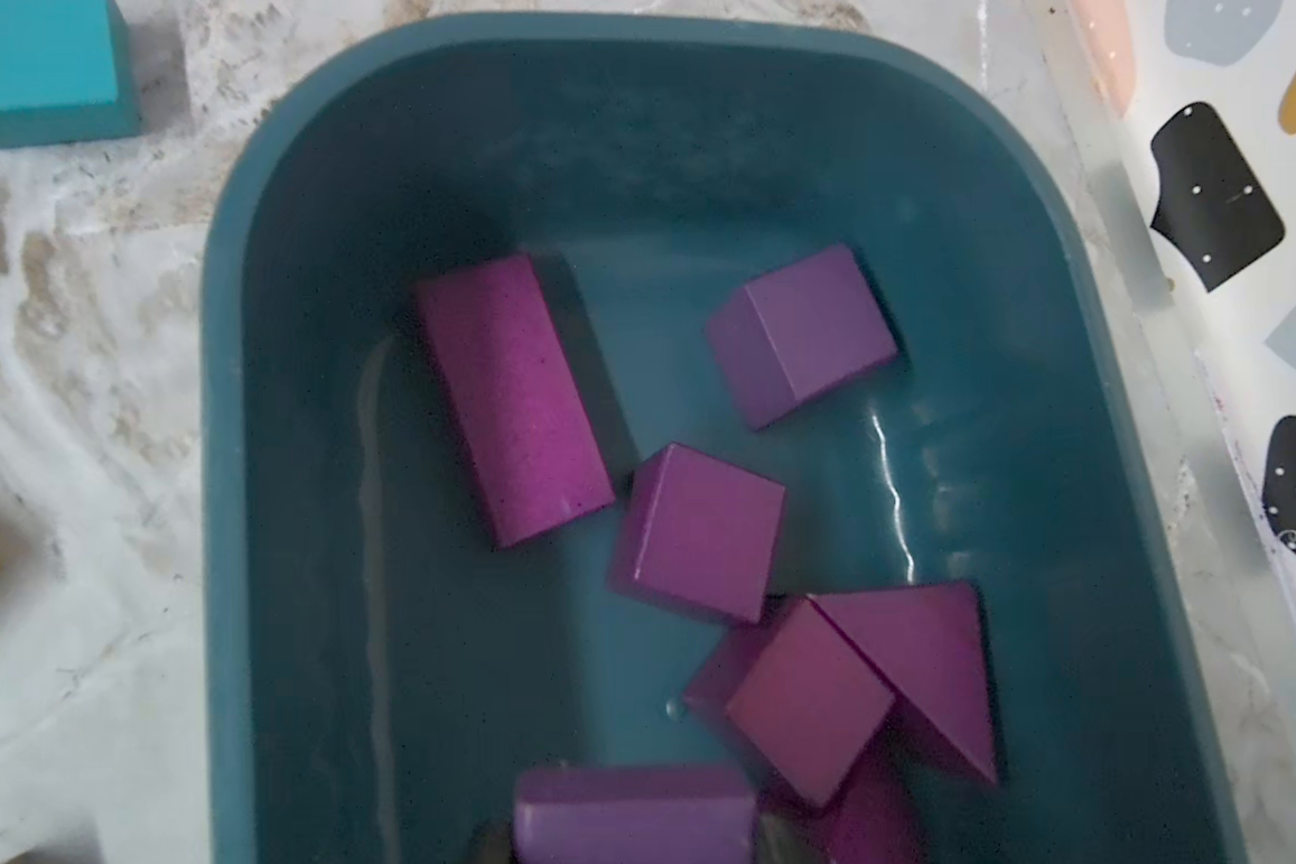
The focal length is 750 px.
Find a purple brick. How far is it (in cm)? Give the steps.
Position in the image: (484, 312)
Endpoints: (469, 267), (557, 525)
Apparent size = √((557 - 469)² + (525 - 267)²) = 273 px
Actual size ≈ 5.8 cm
Depth = focal length × actual size / apparent size = 750 × 5.8 / 273 = 15.9 cm
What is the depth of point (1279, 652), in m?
0.26
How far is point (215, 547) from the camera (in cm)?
10.4
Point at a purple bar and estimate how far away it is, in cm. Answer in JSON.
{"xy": [633, 839], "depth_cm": 8.7}
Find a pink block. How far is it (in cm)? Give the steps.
Position in the image: (700, 527)
Endpoints: (628, 514), (772, 554)
Apparent size = √((772 - 628)² + (554 - 514)²) = 149 px
Actual size ≈ 3.2 cm
Depth = focal length × actual size / apparent size = 750 × 3.2 / 149 = 16.1 cm
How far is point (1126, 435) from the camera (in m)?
0.15
